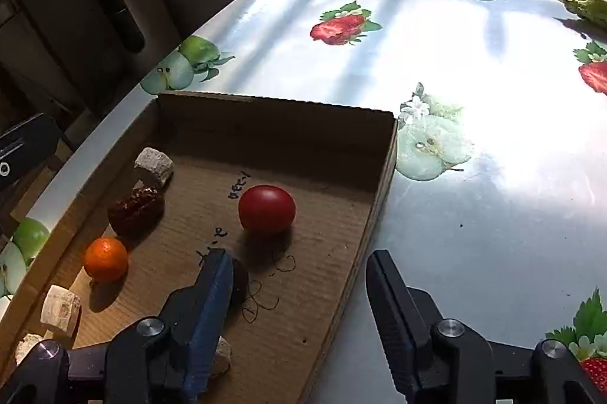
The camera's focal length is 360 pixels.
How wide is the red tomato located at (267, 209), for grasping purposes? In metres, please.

0.031m.

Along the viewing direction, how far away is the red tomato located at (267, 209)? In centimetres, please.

19.1cm.

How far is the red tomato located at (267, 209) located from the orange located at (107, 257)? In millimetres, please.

110mm.

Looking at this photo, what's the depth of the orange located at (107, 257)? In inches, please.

7.9in.

